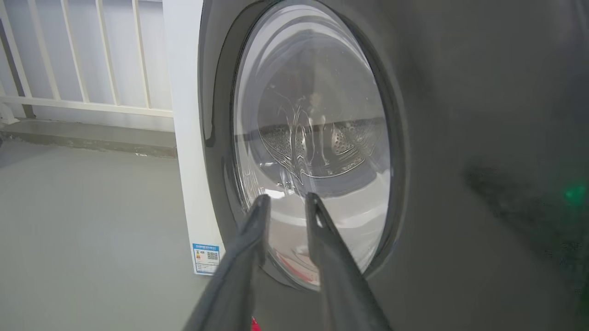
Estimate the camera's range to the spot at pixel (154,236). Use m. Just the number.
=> 0.704
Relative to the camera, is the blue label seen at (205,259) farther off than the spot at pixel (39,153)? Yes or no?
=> No.
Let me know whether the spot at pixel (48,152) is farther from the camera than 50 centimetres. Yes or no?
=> Yes.
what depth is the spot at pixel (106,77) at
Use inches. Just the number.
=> 42.4
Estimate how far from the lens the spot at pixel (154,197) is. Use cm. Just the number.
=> 87.5
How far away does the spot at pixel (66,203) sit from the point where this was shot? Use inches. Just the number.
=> 31.0
